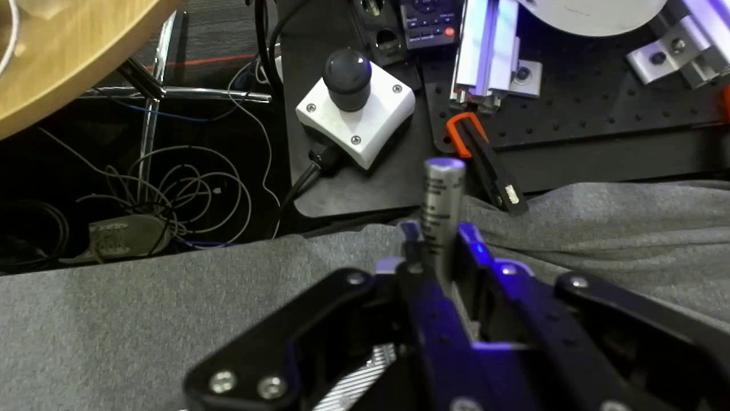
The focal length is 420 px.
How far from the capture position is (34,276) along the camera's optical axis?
1.275 feet

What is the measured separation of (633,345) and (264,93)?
1.192 m

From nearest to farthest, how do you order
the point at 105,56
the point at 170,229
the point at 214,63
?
the point at 105,56 < the point at 170,229 < the point at 214,63

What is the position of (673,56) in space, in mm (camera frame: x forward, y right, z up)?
(391, 288, 141)

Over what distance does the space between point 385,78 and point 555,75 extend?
17.4cm

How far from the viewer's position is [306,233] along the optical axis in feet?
1.317

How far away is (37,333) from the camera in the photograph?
37.5 centimetres

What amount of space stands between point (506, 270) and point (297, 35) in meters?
0.385

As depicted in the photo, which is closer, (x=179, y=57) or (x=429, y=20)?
(x=429, y=20)

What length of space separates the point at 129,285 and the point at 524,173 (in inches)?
14.97

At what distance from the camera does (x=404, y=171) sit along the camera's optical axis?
40.1 cm

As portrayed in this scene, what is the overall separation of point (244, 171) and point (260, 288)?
83.0 centimetres

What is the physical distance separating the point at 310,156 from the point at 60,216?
0.441m

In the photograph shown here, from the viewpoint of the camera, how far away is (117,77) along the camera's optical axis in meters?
1.212

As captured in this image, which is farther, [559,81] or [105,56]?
[105,56]

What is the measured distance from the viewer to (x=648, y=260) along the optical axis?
35.7 cm

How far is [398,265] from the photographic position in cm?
13.1

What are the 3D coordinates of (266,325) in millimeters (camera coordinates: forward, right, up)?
(99, -23, -28)

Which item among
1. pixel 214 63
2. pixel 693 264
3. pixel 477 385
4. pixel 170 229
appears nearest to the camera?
pixel 477 385

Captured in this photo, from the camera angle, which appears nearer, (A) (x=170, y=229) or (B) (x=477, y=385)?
(B) (x=477, y=385)

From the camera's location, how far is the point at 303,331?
97 millimetres

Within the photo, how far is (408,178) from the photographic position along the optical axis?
0.399 meters

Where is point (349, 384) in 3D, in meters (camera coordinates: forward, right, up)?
(0.333, -0.012, -0.141)
